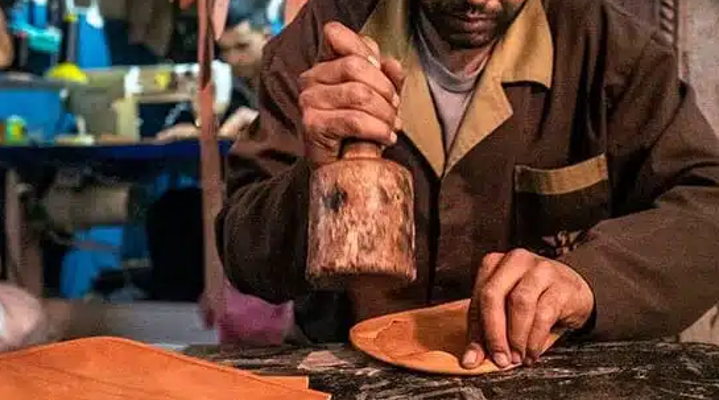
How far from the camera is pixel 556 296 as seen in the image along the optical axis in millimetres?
1046

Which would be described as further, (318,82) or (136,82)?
(136,82)

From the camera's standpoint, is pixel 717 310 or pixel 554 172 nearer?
pixel 554 172

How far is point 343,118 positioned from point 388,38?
0.55 metres

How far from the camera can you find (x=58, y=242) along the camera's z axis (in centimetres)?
440

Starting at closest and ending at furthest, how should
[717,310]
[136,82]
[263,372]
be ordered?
[263,372]
[717,310]
[136,82]

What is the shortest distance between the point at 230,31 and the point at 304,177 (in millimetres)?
2866

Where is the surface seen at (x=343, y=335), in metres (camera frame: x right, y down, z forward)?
(-0.03, 0.25, 1.63)

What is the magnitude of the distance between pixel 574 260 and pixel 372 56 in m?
0.38

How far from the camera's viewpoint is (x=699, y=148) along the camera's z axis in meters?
1.40

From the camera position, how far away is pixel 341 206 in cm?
99

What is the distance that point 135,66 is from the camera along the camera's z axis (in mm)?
4713

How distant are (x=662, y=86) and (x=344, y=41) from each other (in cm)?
67

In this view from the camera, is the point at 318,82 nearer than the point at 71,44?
Yes

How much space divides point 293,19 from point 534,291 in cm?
91

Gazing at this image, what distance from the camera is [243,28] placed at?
3.91 meters

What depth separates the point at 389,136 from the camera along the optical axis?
1028mm

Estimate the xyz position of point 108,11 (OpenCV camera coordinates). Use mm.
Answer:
(-1309, -991, 4703)

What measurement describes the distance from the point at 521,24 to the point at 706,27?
60cm

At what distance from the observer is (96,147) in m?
3.81

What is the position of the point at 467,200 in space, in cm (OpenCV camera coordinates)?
(18, 0, 149)

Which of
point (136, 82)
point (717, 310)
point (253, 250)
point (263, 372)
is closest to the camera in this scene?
point (263, 372)

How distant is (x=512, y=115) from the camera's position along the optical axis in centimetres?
147
